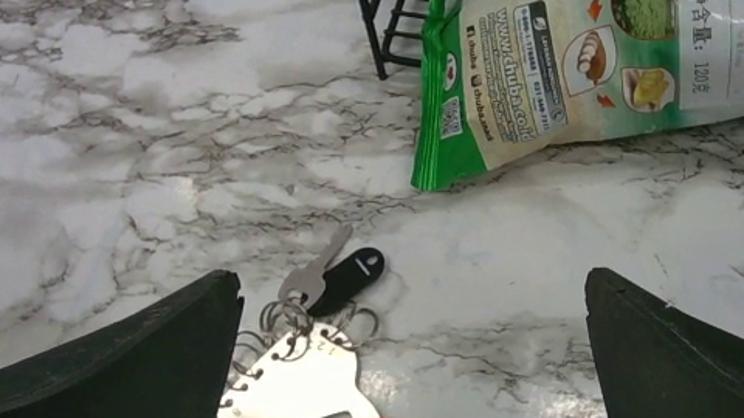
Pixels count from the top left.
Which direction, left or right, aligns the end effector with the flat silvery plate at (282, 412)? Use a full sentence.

To center on the flat silvery plate at (282, 412), the arm must translate left.

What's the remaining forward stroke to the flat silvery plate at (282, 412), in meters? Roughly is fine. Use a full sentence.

The along-axis distance from the fingertips to the flat silvery plate at (282, 412) works out to 0.03 m.

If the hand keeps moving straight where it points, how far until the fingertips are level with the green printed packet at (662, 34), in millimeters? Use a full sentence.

The along-axis distance from the fingertips to the green printed packet at (662, 34) works out to 140 mm.

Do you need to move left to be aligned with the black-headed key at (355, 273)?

Yes.

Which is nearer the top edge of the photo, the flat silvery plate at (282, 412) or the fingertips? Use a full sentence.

The fingertips are nearer the top of the photo than the flat silvery plate at (282, 412).

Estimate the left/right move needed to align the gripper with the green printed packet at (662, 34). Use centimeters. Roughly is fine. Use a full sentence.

The lateral offset of the green printed packet at (662, 34) from the gripper fingertips is 10 cm right.

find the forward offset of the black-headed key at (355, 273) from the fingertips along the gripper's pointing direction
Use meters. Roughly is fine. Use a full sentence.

The forward offset of the black-headed key at (355, 273) from the gripper's fingertips along the gripper's pointing direction is 0.09 m.

